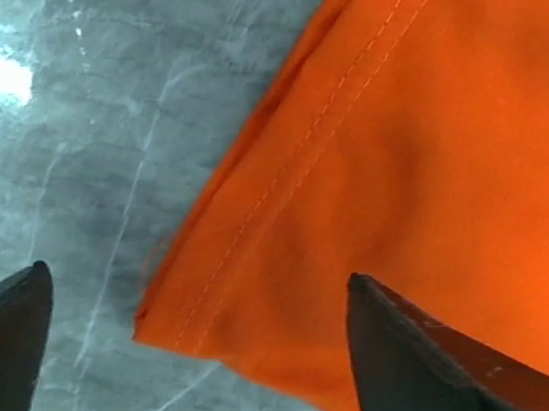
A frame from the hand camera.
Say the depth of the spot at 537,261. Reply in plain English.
I'd say 19.3 cm.

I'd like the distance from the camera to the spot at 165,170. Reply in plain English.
Estimated at 16.6 cm.

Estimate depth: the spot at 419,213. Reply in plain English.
About 18.0 cm.

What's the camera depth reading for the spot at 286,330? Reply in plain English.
Estimated at 19.0 cm.

